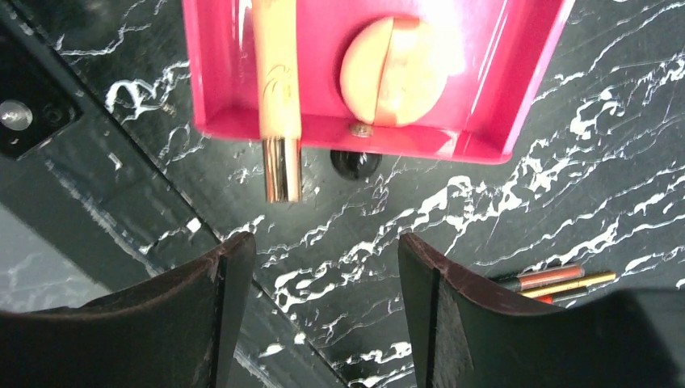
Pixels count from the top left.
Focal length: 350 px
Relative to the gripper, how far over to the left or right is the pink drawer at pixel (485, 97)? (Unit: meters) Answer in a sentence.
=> The lateral offset of the pink drawer at pixel (485, 97) from the gripper fingertips is 0.09 meters right.
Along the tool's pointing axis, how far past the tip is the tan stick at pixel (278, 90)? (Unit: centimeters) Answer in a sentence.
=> The fingertips would draw even with the tan stick at pixel (278, 90) after a forward move of 5 centimeters.
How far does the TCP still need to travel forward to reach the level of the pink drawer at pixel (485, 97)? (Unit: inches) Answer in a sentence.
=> The gripper's remaining advance to be level with the pink drawer at pixel (485, 97) is 4 inches.
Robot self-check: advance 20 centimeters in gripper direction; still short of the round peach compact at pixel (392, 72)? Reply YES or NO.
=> NO.
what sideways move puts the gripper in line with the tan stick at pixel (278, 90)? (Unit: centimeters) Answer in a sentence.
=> To be in line with the tan stick at pixel (278, 90), the fingertips should slide 2 centimeters left.
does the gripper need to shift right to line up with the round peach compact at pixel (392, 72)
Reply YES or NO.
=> YES.
